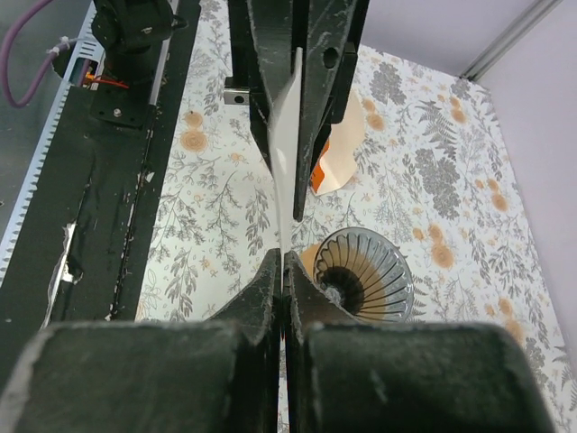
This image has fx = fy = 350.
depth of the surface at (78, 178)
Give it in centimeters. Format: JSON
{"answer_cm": 44.8}
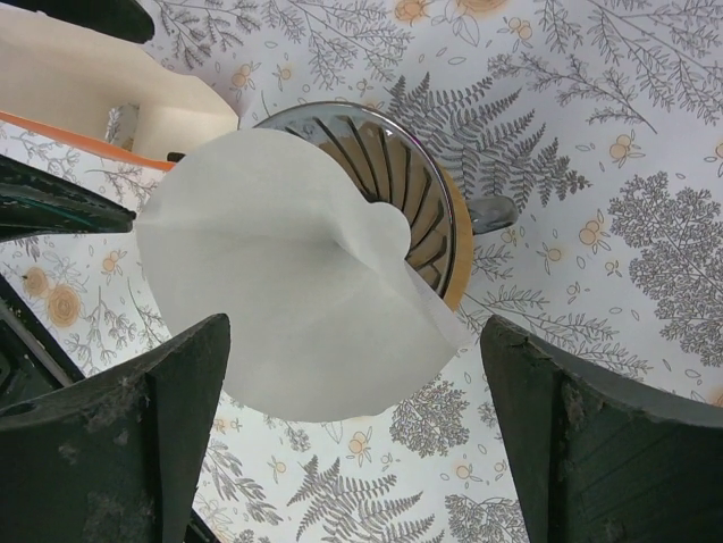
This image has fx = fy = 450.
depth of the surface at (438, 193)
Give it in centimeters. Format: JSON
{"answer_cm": 17.0}
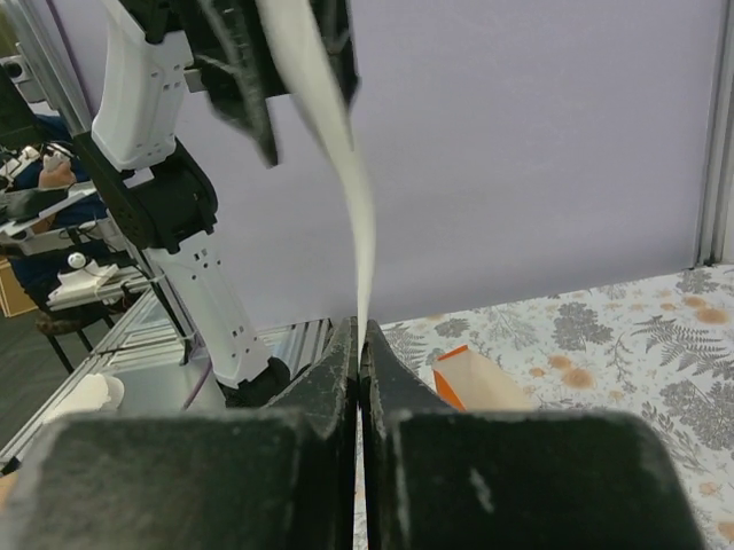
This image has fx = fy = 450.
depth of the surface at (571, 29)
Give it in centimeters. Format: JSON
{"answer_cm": 66.6}
